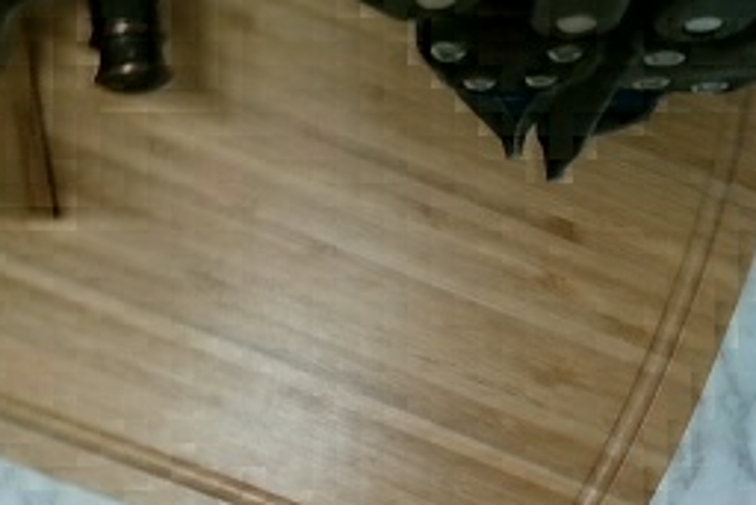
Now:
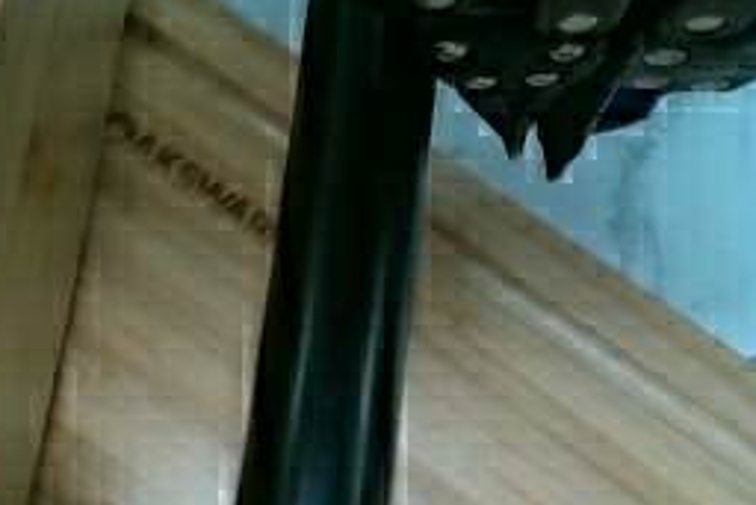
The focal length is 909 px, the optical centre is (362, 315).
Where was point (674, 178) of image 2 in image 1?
out of view
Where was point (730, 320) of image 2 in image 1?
out of view
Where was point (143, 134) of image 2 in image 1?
out of view
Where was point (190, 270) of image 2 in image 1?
out of view
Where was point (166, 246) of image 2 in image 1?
out of view
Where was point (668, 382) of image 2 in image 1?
out of view
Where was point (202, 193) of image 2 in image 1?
out of view
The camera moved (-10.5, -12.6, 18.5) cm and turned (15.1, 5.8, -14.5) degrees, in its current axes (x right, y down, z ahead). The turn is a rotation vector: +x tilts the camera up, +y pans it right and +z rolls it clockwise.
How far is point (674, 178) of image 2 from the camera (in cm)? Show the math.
In image 1: out of view, so can't triangulate
Depth by eye ≈ 24.2 cm
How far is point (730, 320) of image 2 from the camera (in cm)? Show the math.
In image 1: out of view, so can't triangulate
Depth by eye ≈ 23.6 cm
